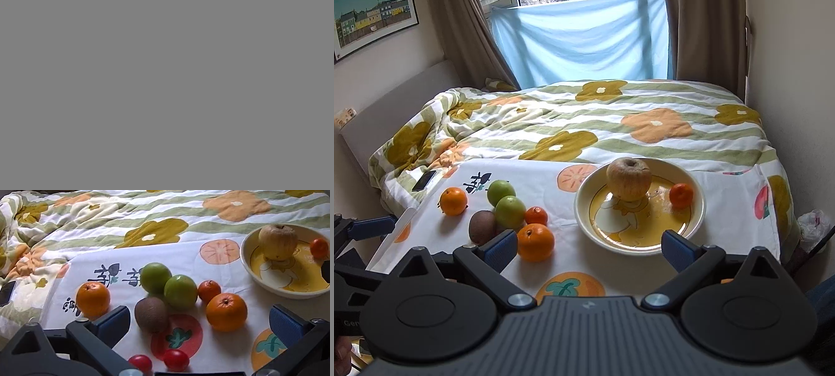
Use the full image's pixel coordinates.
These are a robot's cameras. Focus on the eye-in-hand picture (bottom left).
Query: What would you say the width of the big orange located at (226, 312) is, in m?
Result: About 0.058m, judging by the image.
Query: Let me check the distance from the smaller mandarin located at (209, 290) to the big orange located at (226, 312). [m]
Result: Roughly 0.060m.
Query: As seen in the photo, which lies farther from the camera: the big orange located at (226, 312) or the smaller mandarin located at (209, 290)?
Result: The smaller mandarin is the more distant one.
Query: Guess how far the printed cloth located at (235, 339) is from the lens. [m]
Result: It's roughly 0.312m from the lens.
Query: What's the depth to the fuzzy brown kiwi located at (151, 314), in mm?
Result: Roughly 319mm from the viewpoint.
